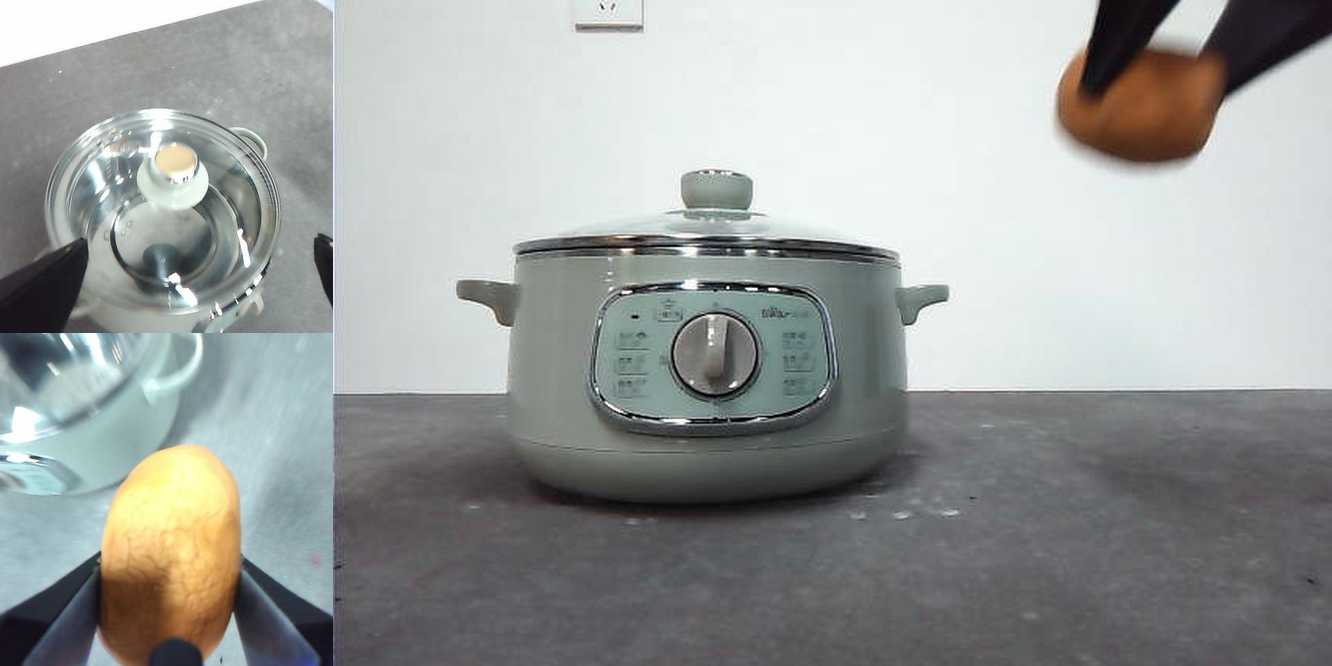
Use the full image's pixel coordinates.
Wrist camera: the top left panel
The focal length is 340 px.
What's farther from the viewpoint: the lid near (163, 215) or the pot near (175, 313)?
the lid

Teleop here, how wide is the lid near (163, 215) so I can set the jaws?
23.8 cm

Any idea how far the pot near (175, 313) is from the lid near (163, 215)?
19.7 cm

